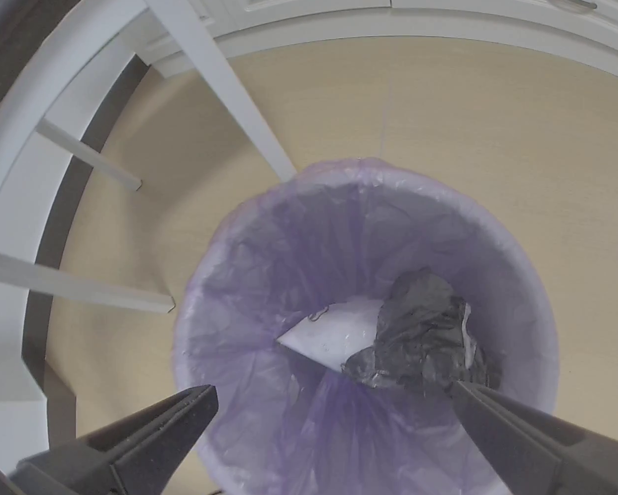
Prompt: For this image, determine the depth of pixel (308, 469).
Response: Approx. 14.0 cm.

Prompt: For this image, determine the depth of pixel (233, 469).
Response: Approx. 12.7 cm.

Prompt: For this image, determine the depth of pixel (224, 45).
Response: Approx. 63.3 cm.

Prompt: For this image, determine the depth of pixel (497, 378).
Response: Approx. 13.2 cm.

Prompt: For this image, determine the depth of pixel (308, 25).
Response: Approx. 54.0 cm.

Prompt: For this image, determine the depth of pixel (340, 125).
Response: Approx. 47.4 cm.

